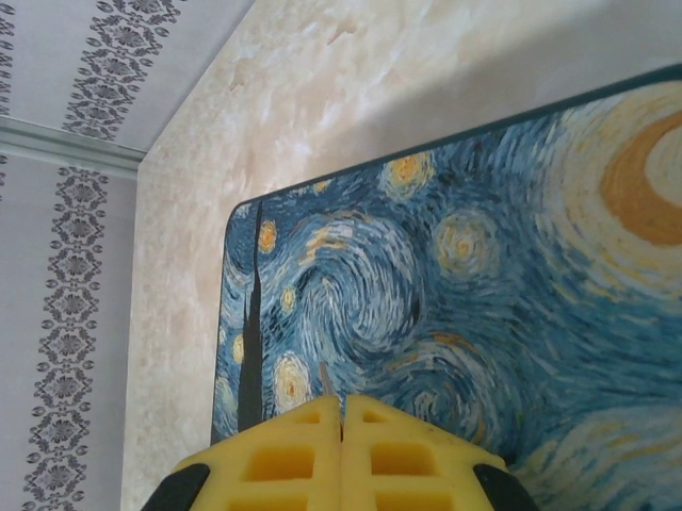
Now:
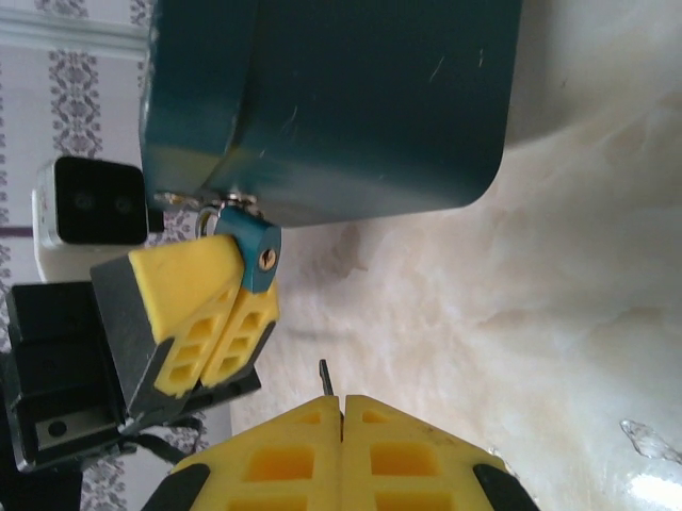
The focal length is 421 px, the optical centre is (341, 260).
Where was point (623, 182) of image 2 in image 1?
out of view
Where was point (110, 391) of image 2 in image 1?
out of view
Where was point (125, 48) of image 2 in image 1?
[47, 151]
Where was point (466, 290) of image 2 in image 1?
out of view
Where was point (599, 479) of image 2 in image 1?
out of view
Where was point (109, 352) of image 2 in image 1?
out of view
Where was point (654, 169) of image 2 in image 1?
out of view
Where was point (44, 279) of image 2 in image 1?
out of view
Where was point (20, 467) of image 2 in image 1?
out of view
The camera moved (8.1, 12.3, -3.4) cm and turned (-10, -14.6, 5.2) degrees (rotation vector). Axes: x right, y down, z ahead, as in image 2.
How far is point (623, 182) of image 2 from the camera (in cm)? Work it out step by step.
Match in image 1: out of view, so can't triangulate
Estimated depth ≈ 9.4 cm
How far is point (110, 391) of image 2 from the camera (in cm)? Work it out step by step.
Match in image 1: out of view, so can't triangulate
Estimated depth ≈ 16.5 cm
